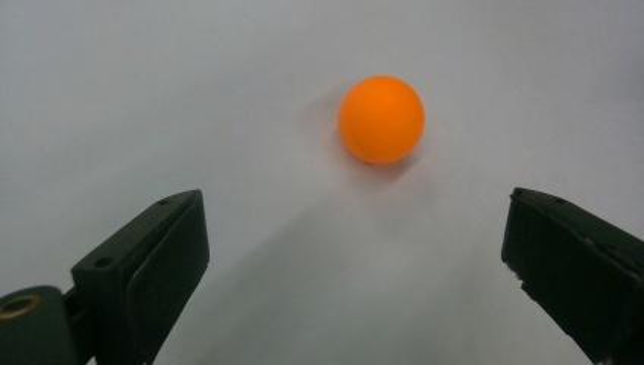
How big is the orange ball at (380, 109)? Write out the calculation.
Actual size ~ 3.8 cm
Endpoints: (380, 76), (380, 163)
Apparent size = 163 - 76 = 87 px
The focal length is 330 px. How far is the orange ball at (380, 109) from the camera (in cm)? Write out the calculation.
Distance = focal length * actual size / apparent size = 330 * 3.8 / 87 = 14.4 cm
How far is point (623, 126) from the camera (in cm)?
20.4
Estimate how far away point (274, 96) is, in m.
0.176
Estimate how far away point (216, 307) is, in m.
0.129
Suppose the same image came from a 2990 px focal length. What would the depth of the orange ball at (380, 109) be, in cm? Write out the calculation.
Distance = focal length * actual size / apparent size = 2990 * 3.8 / 87 = 130.6 cm
